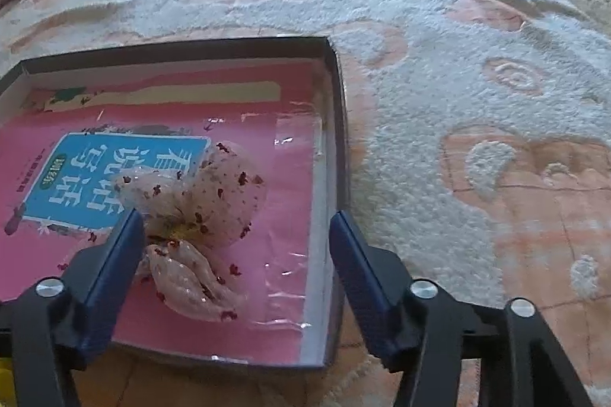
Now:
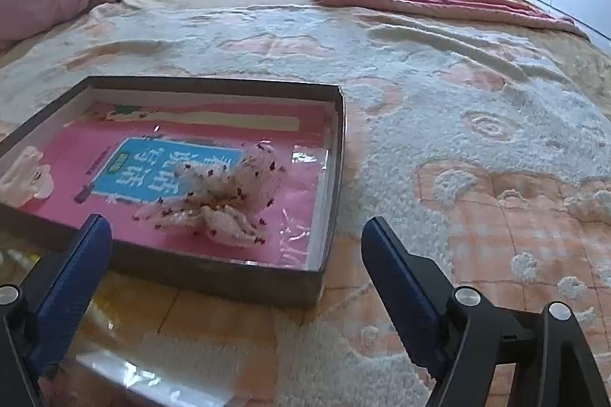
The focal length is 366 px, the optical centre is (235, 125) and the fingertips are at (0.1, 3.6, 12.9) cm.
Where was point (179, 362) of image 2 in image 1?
out of view
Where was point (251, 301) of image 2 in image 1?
[230, 381]
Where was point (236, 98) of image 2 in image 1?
[199, 64]
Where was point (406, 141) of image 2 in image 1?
[423, 102]
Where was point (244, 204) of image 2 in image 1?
[207, 237]
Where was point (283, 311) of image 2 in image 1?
[275, 390]
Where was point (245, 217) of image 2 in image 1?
[208, 263]
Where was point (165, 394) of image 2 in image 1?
out of view
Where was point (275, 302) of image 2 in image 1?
[263, 380]
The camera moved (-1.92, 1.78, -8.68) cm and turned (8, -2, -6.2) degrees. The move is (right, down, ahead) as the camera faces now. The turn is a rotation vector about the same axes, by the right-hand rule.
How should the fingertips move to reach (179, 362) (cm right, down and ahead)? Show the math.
Same point in image 1: out of view, so can't triangulate
Estimated depth ≈ 16.0 cm
Right of the camera ≈ -2.9 cm
Down from the camera ≈ 12.4 cm
Offset = (right, down, depth) − fingertips = (-2.9, 12.4, 16.0) − (0.1, 3.6, 12.9) = (-3.0, 8.8, 3.1) cm
Would the fingertips close on that exact spot? no
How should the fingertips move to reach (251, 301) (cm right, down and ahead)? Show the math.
Same point in image 1: (230, 381)
Lens distortion: too large to triangulate
Estimated depth ≈ 19.3 cm
Right of the camera ≈ 0.9 cm
Down from the camera ≈ 10.2 cm
Offset = (right, down, depth) − fingertips = (0.9, 10.2, 19.3) − (0.1, 3.6, 12.9) = (0.8, 6.6, 6.4) cm
Would the fingertips close on that exact spot? no
